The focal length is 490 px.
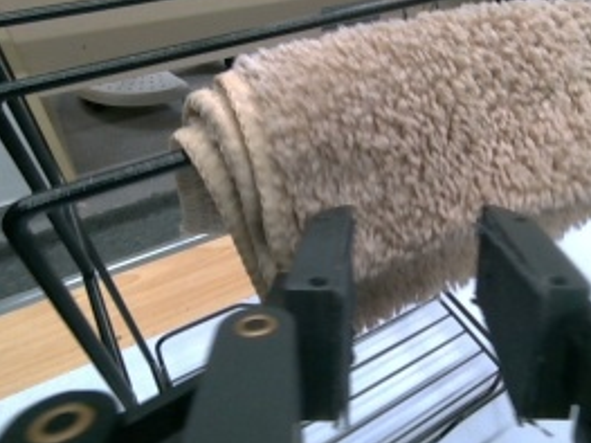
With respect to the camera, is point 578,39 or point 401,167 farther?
point 578,39

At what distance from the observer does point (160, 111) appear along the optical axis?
5.969 feet

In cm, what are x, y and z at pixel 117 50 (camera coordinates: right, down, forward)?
(-43.5, -42.7, 128.6)

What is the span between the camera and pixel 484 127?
0.406ft

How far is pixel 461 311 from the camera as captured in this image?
0.380 meters

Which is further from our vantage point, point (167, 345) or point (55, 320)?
point (55, 320)

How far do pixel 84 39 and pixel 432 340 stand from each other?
46.55 inches

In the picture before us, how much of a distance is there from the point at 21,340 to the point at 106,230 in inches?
39.91

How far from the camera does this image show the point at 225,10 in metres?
1.336

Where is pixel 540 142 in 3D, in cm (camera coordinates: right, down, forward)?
(6.9, -2.2, 13.0)

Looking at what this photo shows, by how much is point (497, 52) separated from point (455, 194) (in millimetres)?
40

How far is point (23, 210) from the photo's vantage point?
10.1 cm

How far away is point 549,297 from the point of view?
0.229 ft

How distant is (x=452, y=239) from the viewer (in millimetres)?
117

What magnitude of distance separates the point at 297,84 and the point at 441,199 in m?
0.044

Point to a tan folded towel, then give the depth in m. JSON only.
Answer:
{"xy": [430, 138], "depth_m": 0.124}

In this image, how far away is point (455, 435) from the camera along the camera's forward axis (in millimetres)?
316
